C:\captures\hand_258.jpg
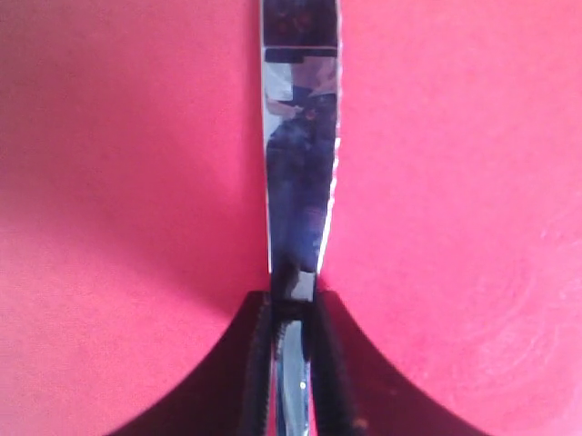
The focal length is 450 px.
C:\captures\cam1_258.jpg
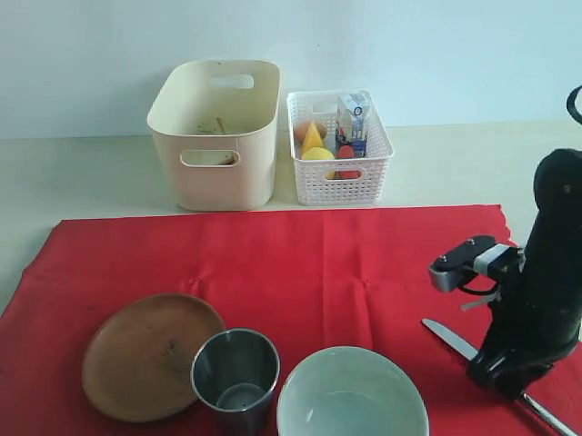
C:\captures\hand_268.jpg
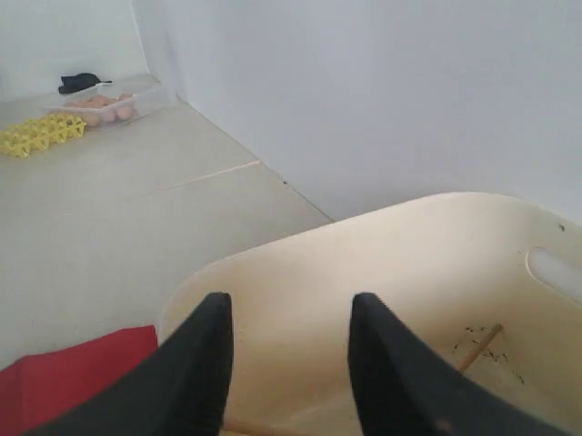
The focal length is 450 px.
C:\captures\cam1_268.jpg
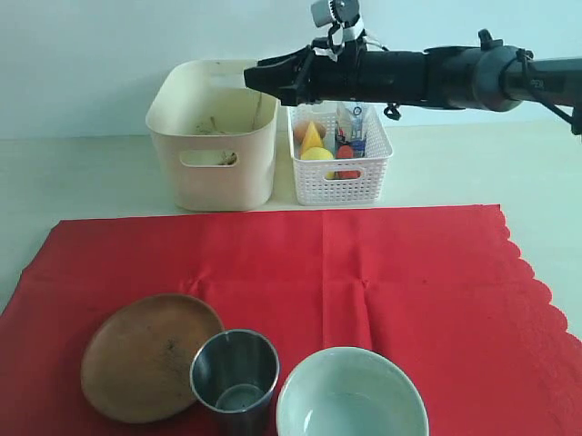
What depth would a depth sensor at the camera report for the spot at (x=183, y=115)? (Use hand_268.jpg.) 48.2 inches
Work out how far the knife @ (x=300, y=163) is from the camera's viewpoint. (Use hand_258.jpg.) 4.0 inches
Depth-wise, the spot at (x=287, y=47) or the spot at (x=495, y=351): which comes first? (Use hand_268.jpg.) the spot at (x=495, y=351)
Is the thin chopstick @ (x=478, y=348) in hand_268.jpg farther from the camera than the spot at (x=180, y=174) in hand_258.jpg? yes
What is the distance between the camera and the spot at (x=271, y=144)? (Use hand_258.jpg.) 3.9 inches
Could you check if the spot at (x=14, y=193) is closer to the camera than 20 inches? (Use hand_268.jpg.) no
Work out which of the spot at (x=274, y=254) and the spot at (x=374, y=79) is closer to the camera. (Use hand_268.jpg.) the spot at (x=274, y=254)
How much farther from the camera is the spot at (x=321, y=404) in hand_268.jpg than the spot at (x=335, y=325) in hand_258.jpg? 9.5 inches
